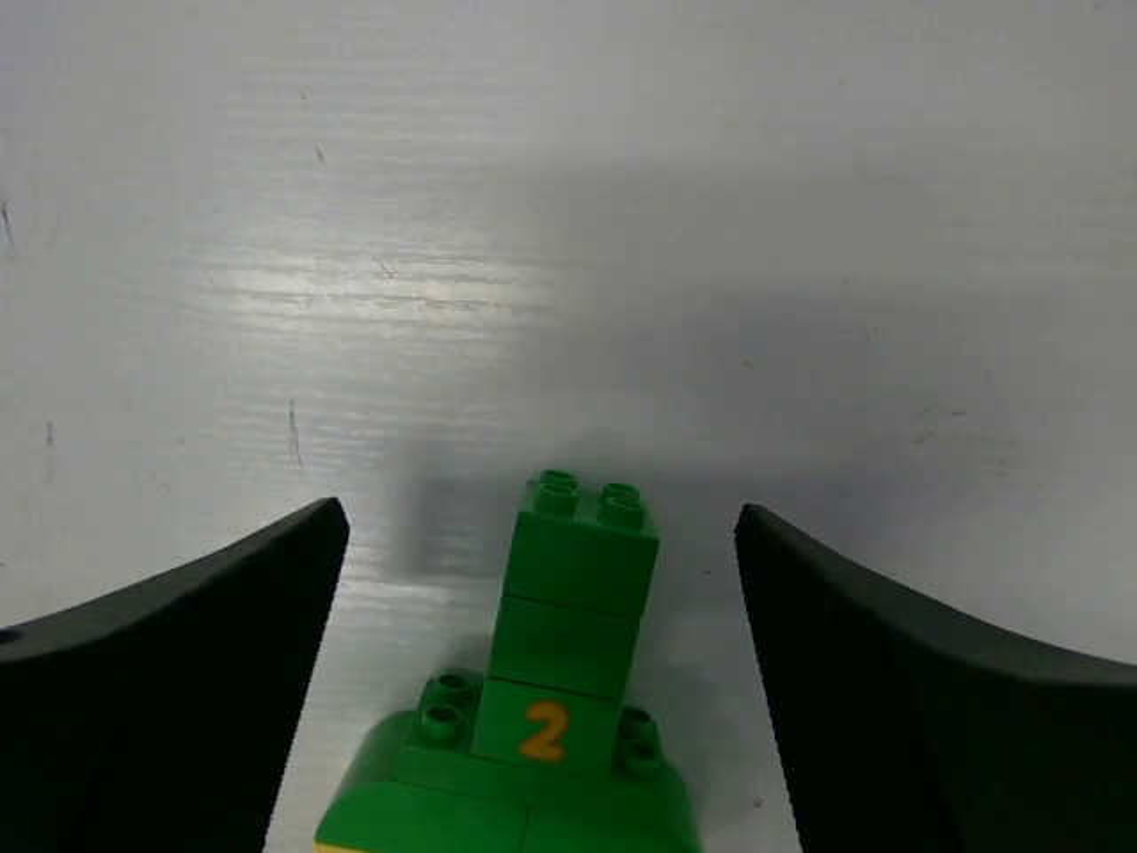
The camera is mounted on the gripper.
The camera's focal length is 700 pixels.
| the green brick located at (571, 649) longest dimension (cm) | 3.0 |
| width of the green brick located at (571, 649) (cm) | 1.8 |
| Euclidean the small green lego located at (539, 741)–the green brick located at (571, 649) (cm) | 2.3 |
| depth of the small green lego located at (539, 741) (cm) | 15.3 |
